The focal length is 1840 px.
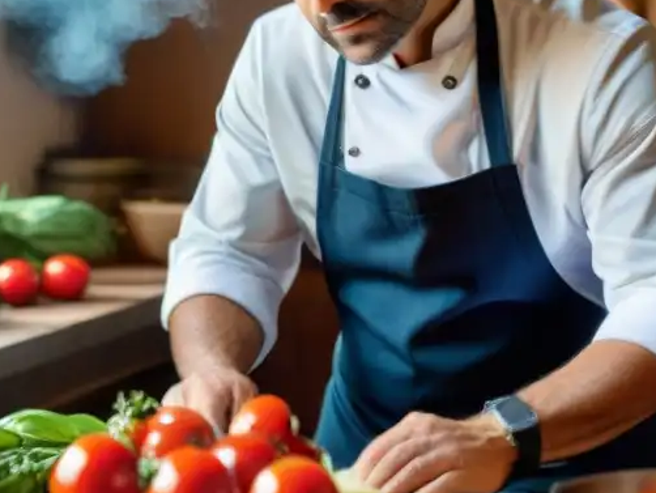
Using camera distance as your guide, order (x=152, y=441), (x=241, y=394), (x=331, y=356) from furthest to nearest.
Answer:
(x=331, y=356)
(x=241, y=394)
(x=152, y=441)

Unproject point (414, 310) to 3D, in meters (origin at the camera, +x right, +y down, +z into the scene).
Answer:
(0.11, 0.08, 2.31)

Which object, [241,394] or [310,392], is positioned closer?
[241,394]

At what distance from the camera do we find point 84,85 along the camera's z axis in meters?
4.07

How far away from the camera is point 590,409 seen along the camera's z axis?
198 cm

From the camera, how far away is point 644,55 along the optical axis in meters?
2.20

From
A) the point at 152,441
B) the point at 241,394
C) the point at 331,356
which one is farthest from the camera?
the point at 331,356

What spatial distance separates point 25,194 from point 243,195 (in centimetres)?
158

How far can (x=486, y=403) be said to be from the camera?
2071mm

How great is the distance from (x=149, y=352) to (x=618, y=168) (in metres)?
1.47

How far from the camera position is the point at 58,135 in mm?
4052

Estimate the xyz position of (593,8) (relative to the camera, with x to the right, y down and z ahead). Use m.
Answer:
(0.33, -0.30, 2.27)

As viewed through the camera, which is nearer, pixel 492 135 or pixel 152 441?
pixel 152 441

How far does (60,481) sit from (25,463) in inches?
6.4

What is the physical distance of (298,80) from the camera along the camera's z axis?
240cm

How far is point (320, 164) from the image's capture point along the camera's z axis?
238cm

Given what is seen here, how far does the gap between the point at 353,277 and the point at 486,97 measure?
0.31 metres

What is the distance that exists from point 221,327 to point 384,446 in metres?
0.56

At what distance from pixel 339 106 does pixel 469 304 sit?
311 mm

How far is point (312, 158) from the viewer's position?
94.7 inches

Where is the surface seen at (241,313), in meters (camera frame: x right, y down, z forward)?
(-0.11, 0.08, 2.37)

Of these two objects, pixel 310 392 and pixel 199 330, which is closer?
pixel 199 330

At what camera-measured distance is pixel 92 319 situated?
3090 millimetres
